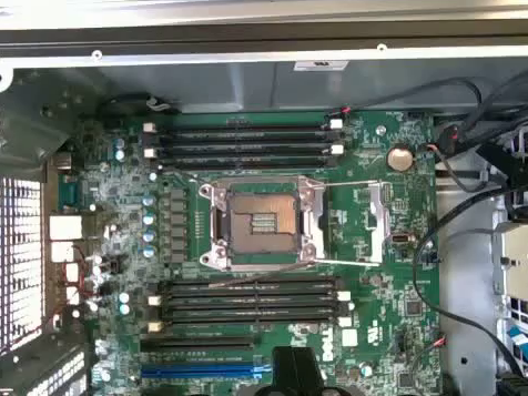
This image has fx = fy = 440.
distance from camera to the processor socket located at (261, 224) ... 35.6 cm
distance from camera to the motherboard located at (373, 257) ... 31.3 cm
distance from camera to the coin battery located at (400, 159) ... 35.6 cm
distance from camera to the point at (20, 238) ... 29.1 cm
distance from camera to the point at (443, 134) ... 34.0 cm
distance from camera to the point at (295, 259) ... 35.6 cm
